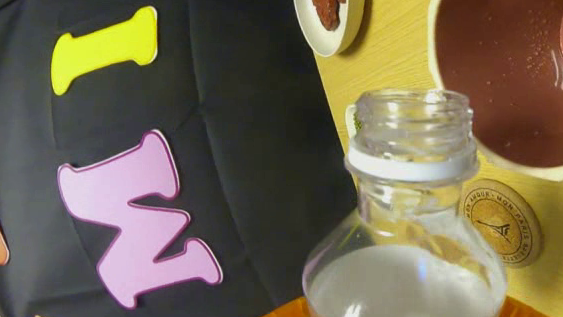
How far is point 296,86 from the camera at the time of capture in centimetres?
67.6

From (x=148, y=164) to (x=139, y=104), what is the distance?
0.464 feet

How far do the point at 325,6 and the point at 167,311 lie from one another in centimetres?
71.3

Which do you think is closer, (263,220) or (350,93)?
(350,93)

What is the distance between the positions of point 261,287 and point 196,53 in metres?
0.567

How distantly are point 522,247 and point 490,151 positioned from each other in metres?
0.179

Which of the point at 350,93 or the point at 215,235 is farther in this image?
the point at 215,235

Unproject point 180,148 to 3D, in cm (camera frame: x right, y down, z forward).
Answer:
(-21.0, -2.2, 64.8)

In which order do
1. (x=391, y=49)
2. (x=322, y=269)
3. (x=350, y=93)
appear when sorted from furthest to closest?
(x=350, y=93) > (x=391, y=49) > (x=322, y=269)

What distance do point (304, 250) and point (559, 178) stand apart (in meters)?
0.616

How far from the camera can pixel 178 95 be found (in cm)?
65.5

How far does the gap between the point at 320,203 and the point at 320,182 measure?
0.049 metres

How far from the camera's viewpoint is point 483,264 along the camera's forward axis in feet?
0.240

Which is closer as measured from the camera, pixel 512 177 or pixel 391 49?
pixel 512 177

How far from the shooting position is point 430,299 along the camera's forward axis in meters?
0.070

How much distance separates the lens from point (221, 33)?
671mm

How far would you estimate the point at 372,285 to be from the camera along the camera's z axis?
77mm

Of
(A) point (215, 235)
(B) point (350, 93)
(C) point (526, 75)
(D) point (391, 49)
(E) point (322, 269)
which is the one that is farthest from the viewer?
(A) point (215, 235)

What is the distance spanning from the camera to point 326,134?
672mm

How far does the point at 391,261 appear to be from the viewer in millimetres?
77

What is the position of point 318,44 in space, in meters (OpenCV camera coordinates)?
(0.044, -0.188, 0.450)

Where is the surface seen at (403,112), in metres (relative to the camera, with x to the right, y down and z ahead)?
(0.028, -0.012, 0.072)

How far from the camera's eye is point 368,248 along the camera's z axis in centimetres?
8.2
